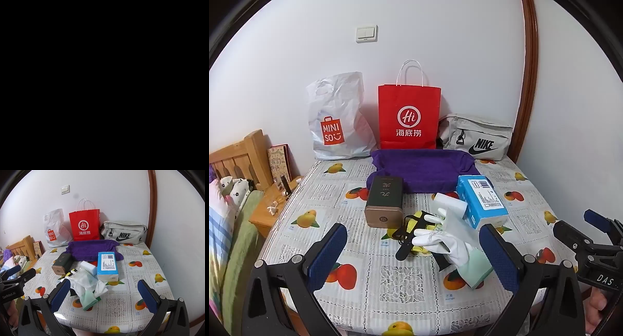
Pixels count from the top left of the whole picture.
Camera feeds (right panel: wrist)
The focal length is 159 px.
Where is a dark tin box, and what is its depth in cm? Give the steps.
Position in the image: (385, 203)
Edge pixels: (366, 202), (402, 202)
Size in the image = 402 - 366 = 36 px
Physical size ≈ 7.8 cm
Depth = focal length · physical size / size in the image = 159 · 7.8 / 36 = 34.5 cm
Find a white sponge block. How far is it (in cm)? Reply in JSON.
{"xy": [448, 204], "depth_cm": 36.1}
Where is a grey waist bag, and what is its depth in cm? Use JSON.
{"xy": [478, 138], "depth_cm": 60.5}
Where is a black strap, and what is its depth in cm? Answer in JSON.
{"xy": [407, 239], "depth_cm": 29.8}
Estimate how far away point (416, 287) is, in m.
0.24
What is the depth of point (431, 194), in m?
0.46
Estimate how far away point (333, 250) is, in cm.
8.3
